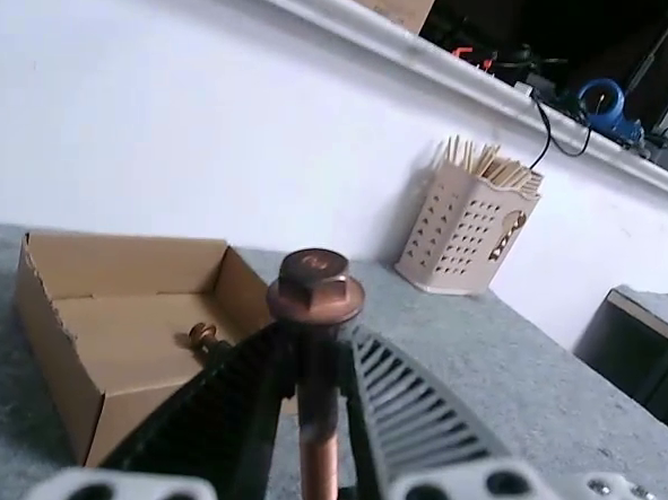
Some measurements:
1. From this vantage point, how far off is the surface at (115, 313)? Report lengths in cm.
approximately 36.3 cm
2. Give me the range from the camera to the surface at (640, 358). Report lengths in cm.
approximately 113.6 cm
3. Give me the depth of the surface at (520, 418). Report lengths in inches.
approximately 17.8 in
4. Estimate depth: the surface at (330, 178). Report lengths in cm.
approximately 55.9 cm
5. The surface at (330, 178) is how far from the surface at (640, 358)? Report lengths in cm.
approximately 94.8 cm
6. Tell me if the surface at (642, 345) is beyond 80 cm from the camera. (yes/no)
yes
